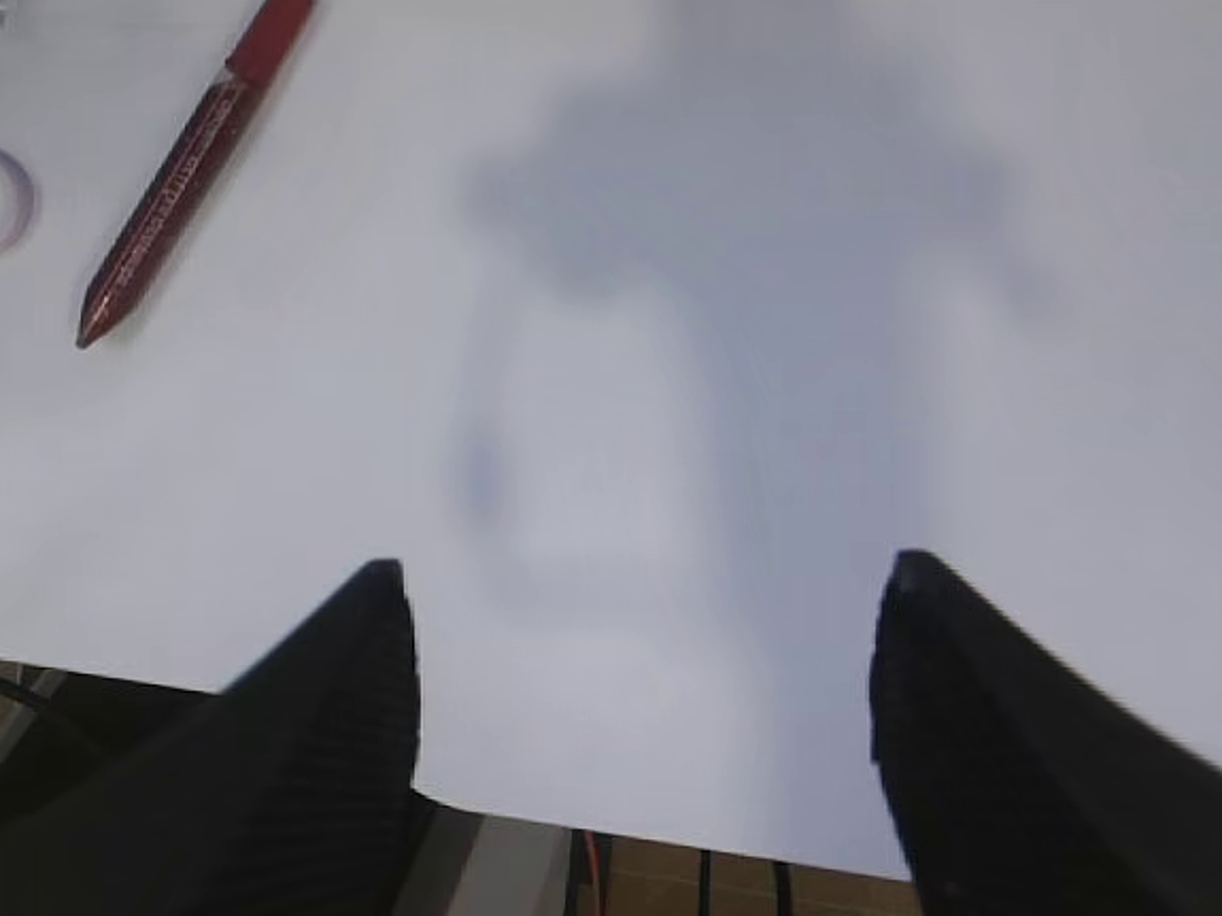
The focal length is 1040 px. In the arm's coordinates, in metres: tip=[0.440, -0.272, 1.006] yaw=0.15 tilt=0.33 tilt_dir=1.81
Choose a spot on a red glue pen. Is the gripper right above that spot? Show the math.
Red glue pen: pixel (194, 156)
Where the gripper would land: (647, 377)
Offset right in the image ≈ -0.139 m
Offset up in the image ≈ 0.069 m
Image right, in the arm's axes = (cos(yaw), sin(yaw)) = (cos(0.15), sin(0.15)) = (0.989, 0.149)
Image up, in the arm's axes = (-sin(yaw), cos(yaw)) = (-0.149, 0.989)
Move = offset right × image right + offset up × image up = -0.139 × (0.989, 0.149) + 0.069 × (-0.149, 0.989) = (-0.148, 0.048) m
New position = tip + move = (0.440, -0.272) + (-0.148, 0.048) = (0.292, -0.224) m
Distance to move = √((-0.148)² + 0.048²) = 0.156 m
Lined up (within 0.02 m)? 0.156 ≥ 0.02, so no
